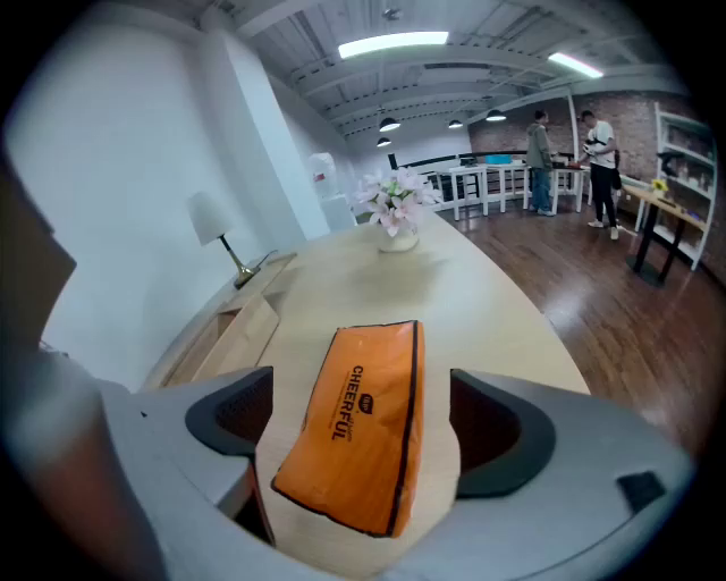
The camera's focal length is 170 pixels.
In this photo, of the point at (x=391, y=146) and the point at (x=276, y=263), the more distant one is the point at (x=391, y=146).
The actual distance between the point at (x=276, y=263) and the point at (x=338, y=132) is close to 568.6 cm.
From the viewpoint of this photo, the point at (x=472, y=378) is 7.7 cm away.
Of the point at (x=408, y=218) and the point at (x=363, y=161), the shallower in depth is the point at (x=408, y=218).
The estimated depth of the point at (x=338, y=132) from the camera is 392.3 cm.
The z-distance from the camera to the point at (x=475, y=316) is 20.3 cm.
The 3D distance between the point at (x=408, y=218) and the point at (x=363, y=161) comes to 537.4 cm.
